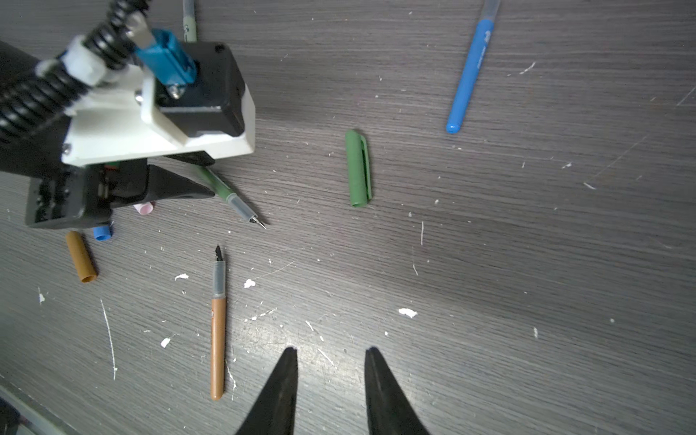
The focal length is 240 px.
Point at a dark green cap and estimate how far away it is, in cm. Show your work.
Pixel: (356, 144)
Edge pixels: (355, 131), (361, 206)
Size in pixels = sqrt((361 - 355)**2 + (206 - 131)**2) = 75 px
Physical size ~ 5.9 cm
Distance = focal length * physical size / size in pixels = 240 * 5.9 / 75 = 18.9 cm
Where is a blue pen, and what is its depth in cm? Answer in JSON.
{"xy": [484, 29], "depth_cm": 18.0}
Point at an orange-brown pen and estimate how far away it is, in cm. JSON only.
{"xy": [218, 311], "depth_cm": 21.4}
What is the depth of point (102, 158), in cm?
12.1
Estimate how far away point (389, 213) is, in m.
0.194
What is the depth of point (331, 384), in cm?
19.2
